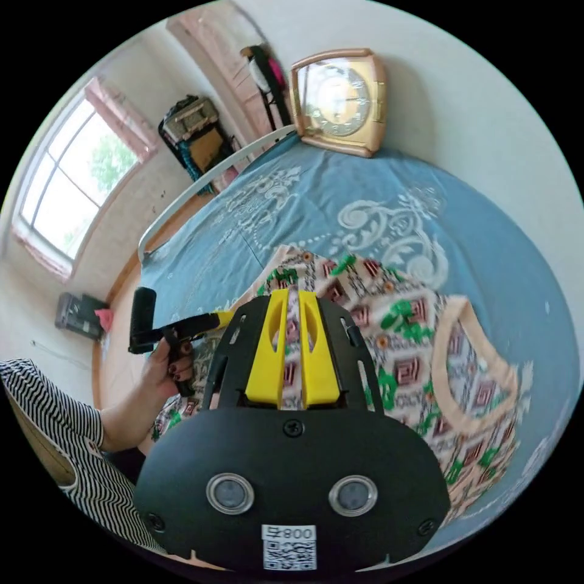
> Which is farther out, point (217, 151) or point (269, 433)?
point (217, 151)
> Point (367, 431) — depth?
4cm
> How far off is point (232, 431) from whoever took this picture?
4cm
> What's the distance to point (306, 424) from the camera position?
5cm
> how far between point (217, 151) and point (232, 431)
303cm
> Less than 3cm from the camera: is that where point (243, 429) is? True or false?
false
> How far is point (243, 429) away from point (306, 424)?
2cm
